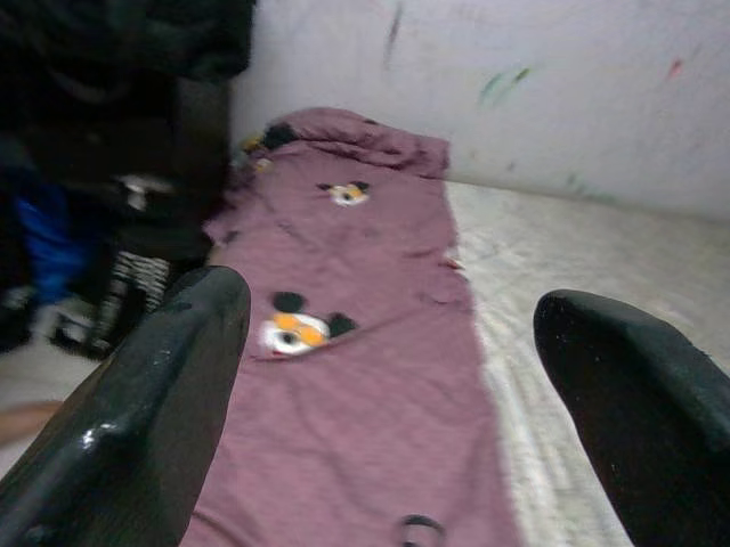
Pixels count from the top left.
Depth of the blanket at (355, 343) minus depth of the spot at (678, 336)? Around 57.9 cm
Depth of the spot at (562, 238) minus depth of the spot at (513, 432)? Around 52.7 cm
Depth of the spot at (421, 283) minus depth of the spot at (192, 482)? Around 72.8 cm
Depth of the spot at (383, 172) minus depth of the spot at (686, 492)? Around 111.1 cm
